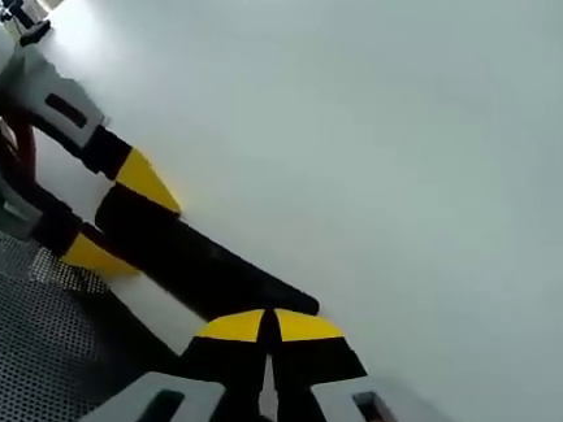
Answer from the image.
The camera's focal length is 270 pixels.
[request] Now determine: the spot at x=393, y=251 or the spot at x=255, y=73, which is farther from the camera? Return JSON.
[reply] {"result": "spot at x=255, y=73"}
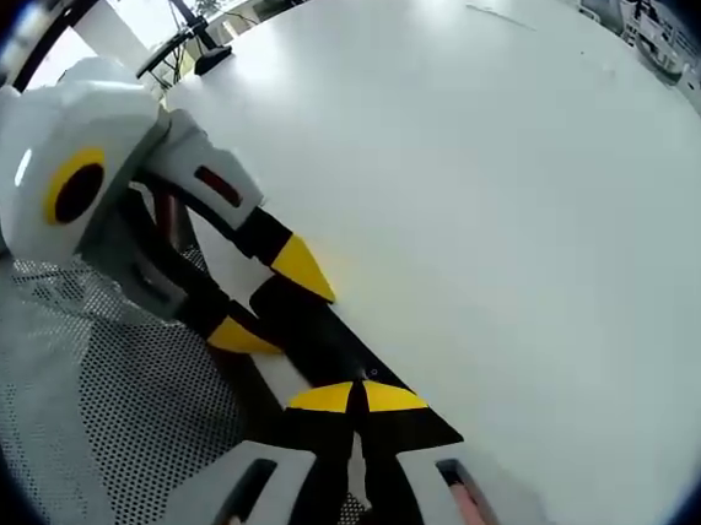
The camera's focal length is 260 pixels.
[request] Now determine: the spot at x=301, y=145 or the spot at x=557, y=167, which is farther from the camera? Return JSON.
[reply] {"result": "spot at x=301, y=145"}
